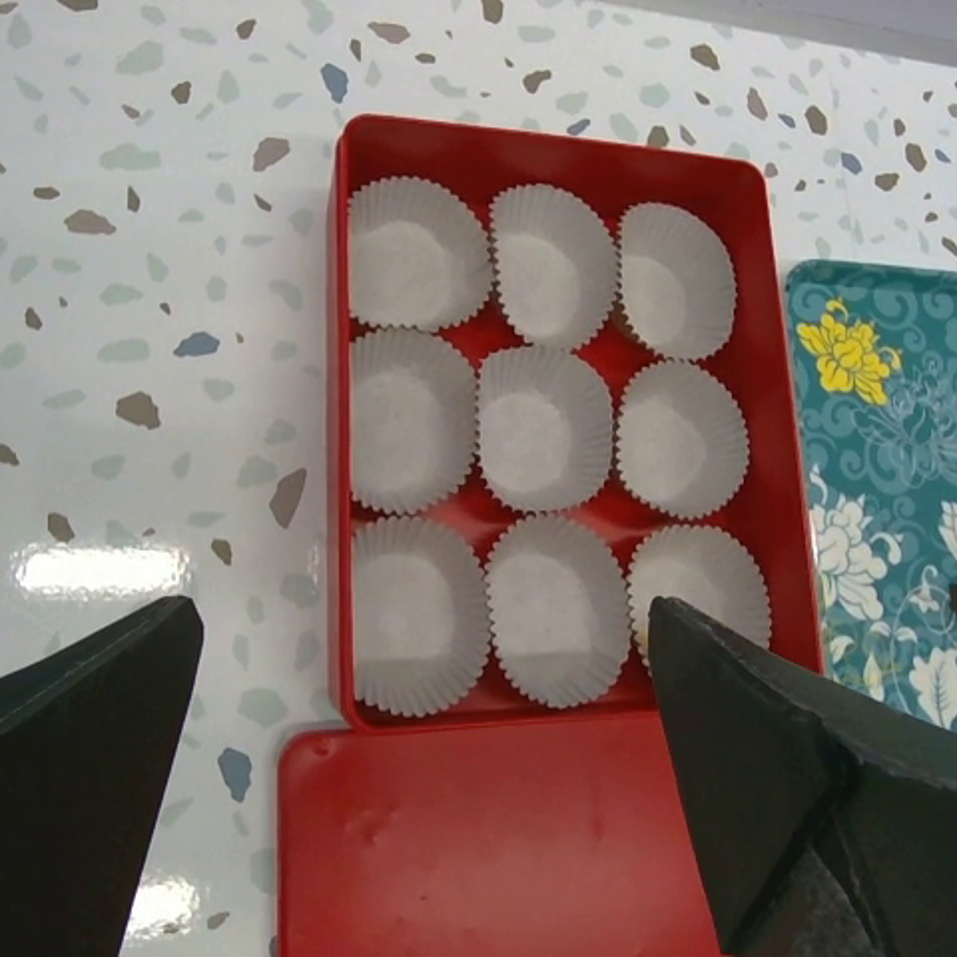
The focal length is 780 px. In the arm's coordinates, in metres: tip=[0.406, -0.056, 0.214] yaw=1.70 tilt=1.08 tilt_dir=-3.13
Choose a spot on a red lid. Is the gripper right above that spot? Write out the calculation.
Red lid: at (505, 838)
Spot straight below the gripper: (348, 636)
Gap right in the image ~ 0.076 m
Gap up in the image ~ -0.085 m
Image right, in the arm's axes = (cos(yaw), sin(yaw)) = (cos(1.70), sin(1.70)) = (-0.129, 0.992)
Image up, in the arm's axes = (-sin(yaw), cos(yaw)) = (-0.992, -0.129)
Move = gap right * image right + gap up * image up = 0.076 * (-0.129, 0.992) + (-0.085) * (-0.992, -0.129) = (0.075, 0.086) m
Target = tip + move = (0.406, -0.056) + (0.075, 0.086) = (0.481, 0.030) m
Distance to move = sqrt(0.075**2 + 0.086**2) = 0.114 m
Lined up (within 0.02 m)? 0.114 >= 0.02, so no
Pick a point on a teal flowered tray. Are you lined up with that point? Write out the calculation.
Teal flowered tray: at (940, 379)
Spot straight below the gripper: (348, 636)
Gap right in the image ~ 0.336 m
Gap up in the image ~ 0.147 m
Image right, in the arm's axes = (cos(yaw), sin(yaw)) = (cos(1.70), sin(1.70)) = (-0.129, 0.992)
Image up, in the arm's axes = (-sin(yaw), cos(yaw)) = (-0.992, -0.129)
Move = gap right * image right + gap up * image up = 0.336 * (-0.129, 0.992) + 0.147 * (-0.992, -0.129) = (-0.189, 0.314) m
Target = tip + move = (0.406, -0.056) + (-0.189, 0.314) = (0.217, 0.258) m
Distance to move = sqrt((-0.189)**2 + 0.314**2) = 0.366 m
Lined up (within 0.02 m)? 0.366 >= 0.02, so no
